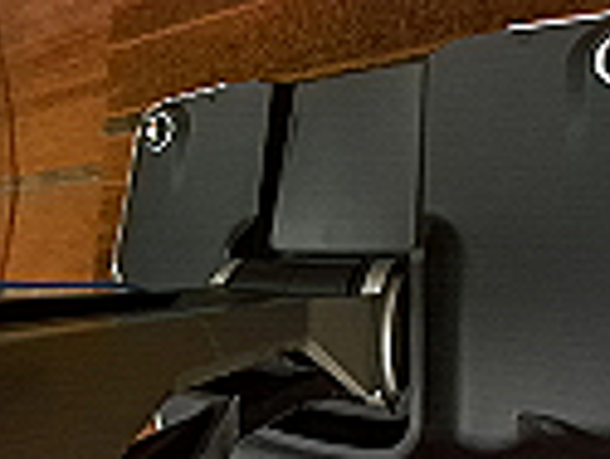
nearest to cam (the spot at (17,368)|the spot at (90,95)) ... the spot at (17,368)
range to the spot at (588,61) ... 38.7cm
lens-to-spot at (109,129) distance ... 104.8cm
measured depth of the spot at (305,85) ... 57.9cm
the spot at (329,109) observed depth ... 55.1cm
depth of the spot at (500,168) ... 40.3cm
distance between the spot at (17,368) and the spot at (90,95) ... 114.6cm
